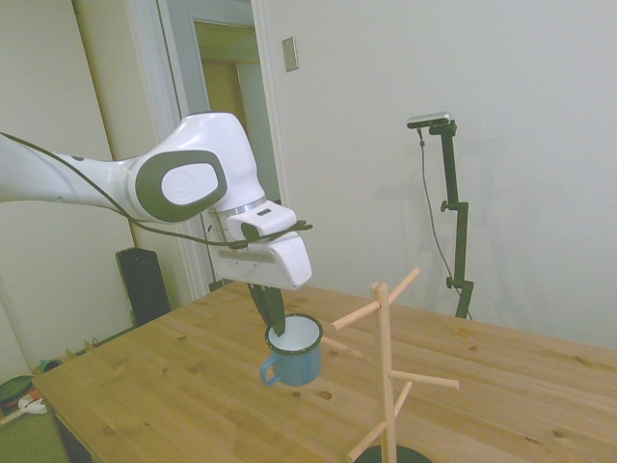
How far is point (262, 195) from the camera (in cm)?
53.6
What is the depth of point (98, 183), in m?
0.507
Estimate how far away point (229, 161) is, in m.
0.498
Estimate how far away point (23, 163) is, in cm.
43.4
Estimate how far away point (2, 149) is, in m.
0.389
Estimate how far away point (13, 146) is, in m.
0.415
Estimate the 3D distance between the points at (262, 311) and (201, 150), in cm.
26.5
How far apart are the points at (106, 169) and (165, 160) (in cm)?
13.2
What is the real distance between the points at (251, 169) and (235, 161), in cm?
2.6
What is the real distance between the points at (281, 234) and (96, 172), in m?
0.260
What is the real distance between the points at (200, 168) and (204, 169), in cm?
0.6
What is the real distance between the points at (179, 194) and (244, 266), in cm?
16.6
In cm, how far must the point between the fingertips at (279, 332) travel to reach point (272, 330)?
1.3
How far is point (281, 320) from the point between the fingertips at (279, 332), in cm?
2.5
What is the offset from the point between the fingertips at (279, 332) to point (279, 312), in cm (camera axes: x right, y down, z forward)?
0.2, -3.7, -2.0
